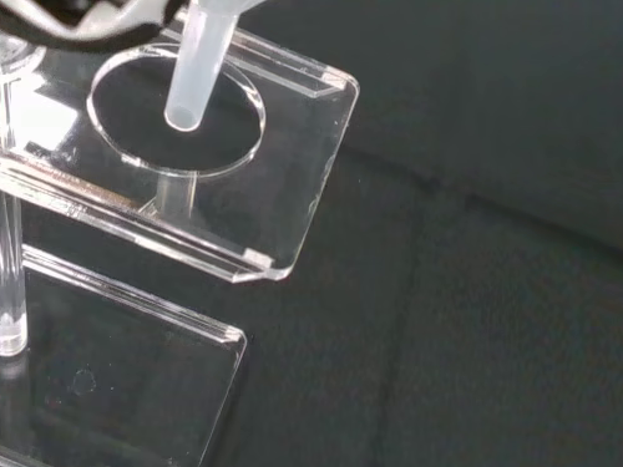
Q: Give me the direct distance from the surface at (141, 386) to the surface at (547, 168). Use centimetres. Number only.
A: 30
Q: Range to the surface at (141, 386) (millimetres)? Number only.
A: 344
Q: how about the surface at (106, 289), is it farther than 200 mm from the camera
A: Yep.
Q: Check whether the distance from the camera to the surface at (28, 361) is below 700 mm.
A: Yep.
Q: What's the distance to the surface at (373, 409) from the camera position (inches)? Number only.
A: 15
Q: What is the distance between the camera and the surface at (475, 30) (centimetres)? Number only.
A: 57
